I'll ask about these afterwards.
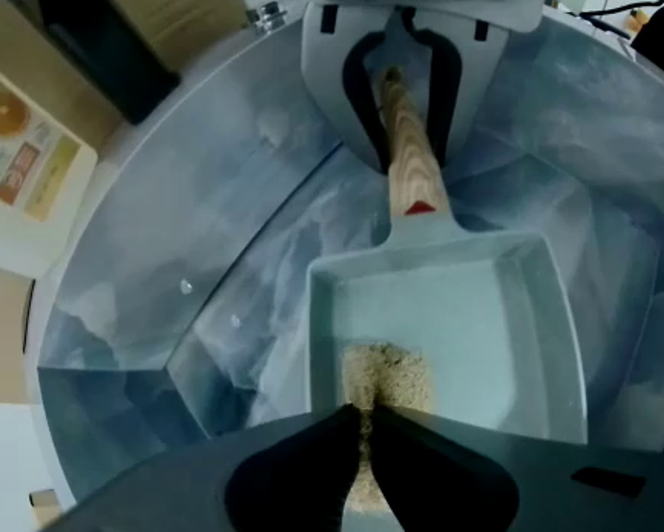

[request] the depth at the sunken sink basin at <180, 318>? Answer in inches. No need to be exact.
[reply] Estimated at 8 inches.
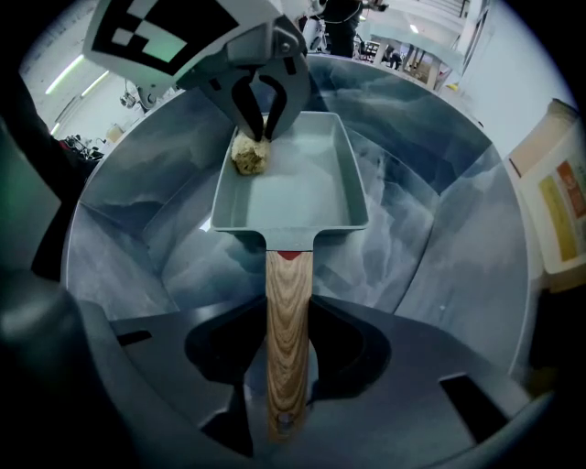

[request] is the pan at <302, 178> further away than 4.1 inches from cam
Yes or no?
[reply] Yes.
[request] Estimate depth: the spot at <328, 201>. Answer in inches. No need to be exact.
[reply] The spot at <328, 201> sits about 7 inches away.
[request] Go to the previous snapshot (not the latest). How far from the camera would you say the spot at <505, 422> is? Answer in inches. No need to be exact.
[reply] It's about 4 inches away.
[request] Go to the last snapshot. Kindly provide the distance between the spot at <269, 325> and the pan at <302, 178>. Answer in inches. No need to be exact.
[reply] Roughly 7 inches in a straight line.
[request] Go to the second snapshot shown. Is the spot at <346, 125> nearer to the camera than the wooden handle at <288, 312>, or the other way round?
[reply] The wooden handle at <288, 312> is closer.
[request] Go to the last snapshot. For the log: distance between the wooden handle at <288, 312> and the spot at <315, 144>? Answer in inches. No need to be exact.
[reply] ~9 inches
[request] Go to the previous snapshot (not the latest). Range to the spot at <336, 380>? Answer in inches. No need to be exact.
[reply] Maybe 6 inches.
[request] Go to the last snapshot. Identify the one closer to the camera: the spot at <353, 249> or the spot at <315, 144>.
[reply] The spot at <353, 249>, by the look of it.
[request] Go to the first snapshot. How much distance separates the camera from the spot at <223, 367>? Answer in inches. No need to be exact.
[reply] Roughly 8 inches.
